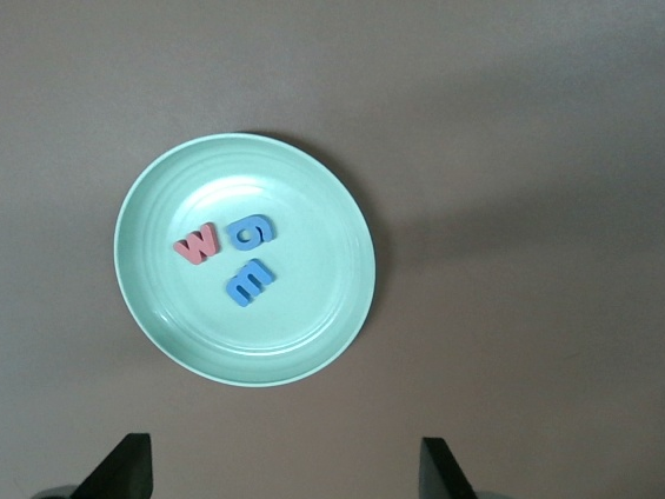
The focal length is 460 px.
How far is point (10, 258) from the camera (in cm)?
38.7
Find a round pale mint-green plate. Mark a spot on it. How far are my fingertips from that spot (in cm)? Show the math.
Where the fingertips would meet: pixel (286, 459), depth ~ 16.4 cm
Round pale mint-green plate: pixel (221, 179), depth ~ 33.7 cm
Forward = object depth - fingertip depth = 33.7 - 16.4 = 17.3 cm
Right of the fingertips ~ -5.9 cm
Down from the fingertips ~ -14.2 cm
Distance = sqrt(forward**2 + right**2 + down**2) = sqrt(17.3**2 + (-5.9)**2 + (-14.2)**2) = 23.1 cm
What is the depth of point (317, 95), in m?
0.317
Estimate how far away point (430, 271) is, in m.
0.354
